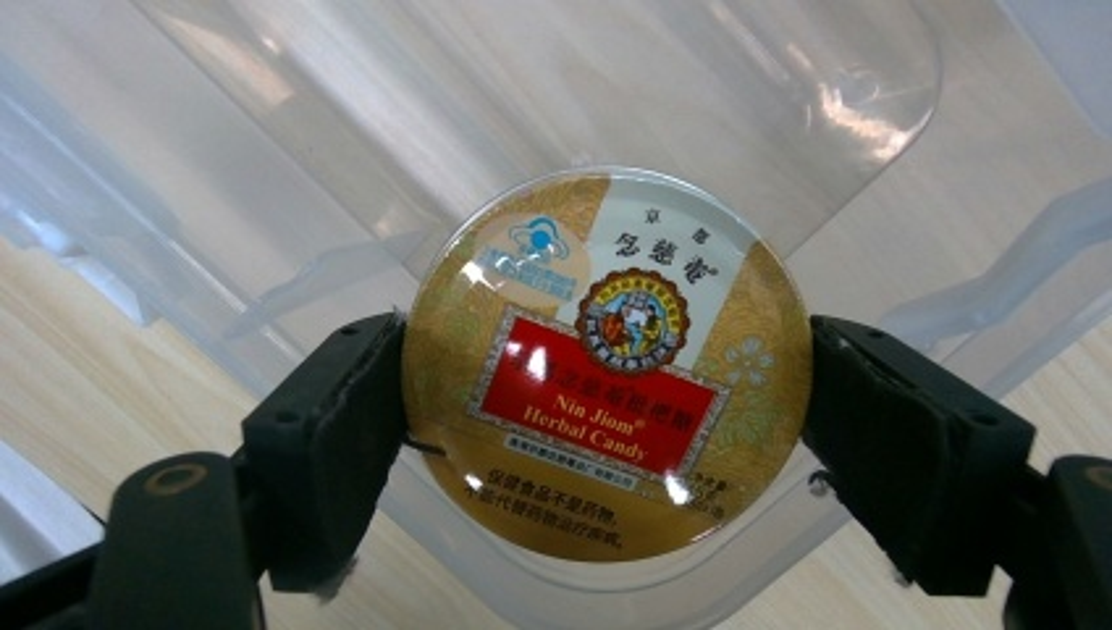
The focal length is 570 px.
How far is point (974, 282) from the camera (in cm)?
19.6
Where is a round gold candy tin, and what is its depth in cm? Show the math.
Position in the image: (607, 350)
Endpoints: (405, 364), (809, 364)
Size in pixels = 809 − 405 = 404 px
True size ≈ 6.4 cm
Depth = focal length × true size / size in pixels = 570 × 6.4 / 404 = 9.0 cm
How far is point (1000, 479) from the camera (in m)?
0.07
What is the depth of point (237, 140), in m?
0.19
